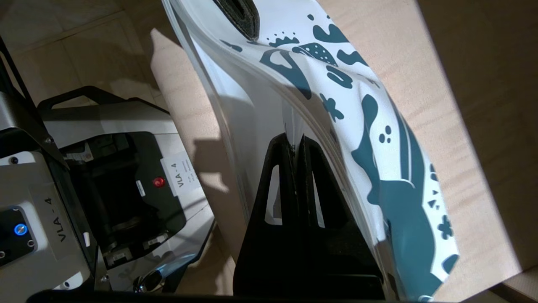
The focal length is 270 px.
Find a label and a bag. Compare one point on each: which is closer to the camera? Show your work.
Label: at (180, 173), depth ≈ 69.3 cm
Bag: at (292, 83), depth ≈ 11.4 cm
Compare the depths: 11.4 < 69.3
Answer: bag
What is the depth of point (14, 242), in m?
0.372
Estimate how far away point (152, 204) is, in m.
0.695
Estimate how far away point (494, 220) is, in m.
0.218
